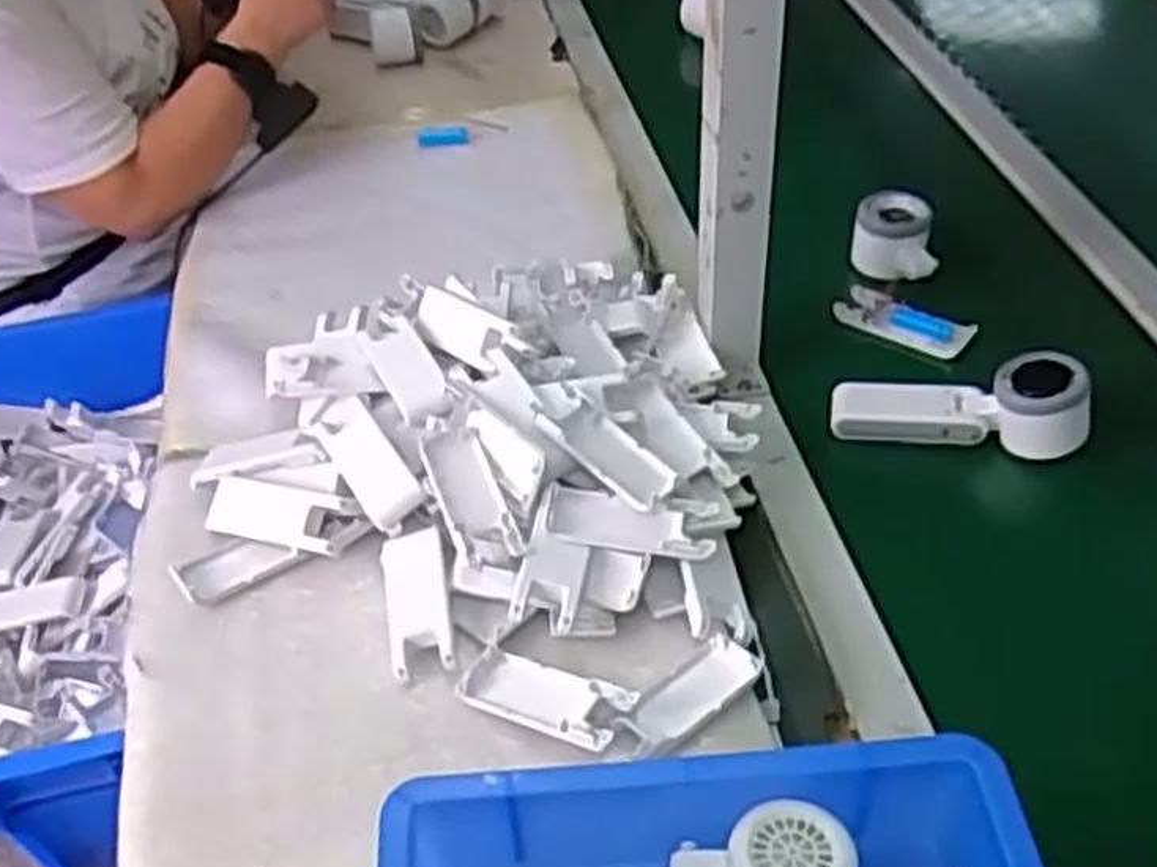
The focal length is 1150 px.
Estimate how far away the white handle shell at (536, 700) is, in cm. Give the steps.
Endpoints: (469, 668), (620, 726)
Physical span ≈ 9.2 cm
Span in the image = √((620 − 469)² + (726 − 668)²) = 162 px
Distance = focal length × physical span / span in the image = 1150 × 9.2 / 162 = 65.3 cm
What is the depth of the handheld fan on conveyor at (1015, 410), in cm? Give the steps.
Endpoints: (833, 389), (1091, 416)
Physical span ≈ 18.0 cm
Span in the image = √((1091 − 833)² + (416 − 389)²) = 259 px
Distance = focal length × physical span / span in the image = 1150 × 18.0 / 259 = 79.9 cm
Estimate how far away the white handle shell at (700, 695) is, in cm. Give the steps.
Endpoints: (631, 756), (756, 655)
Physical span ≈ 9.1 cm
Span in the image = √((756 − 631)² + (756 − 655)²) = 161 px
Distance = focal length × physical span / span in the image = 1150 × 9.1 / 161 = 65.0 cm
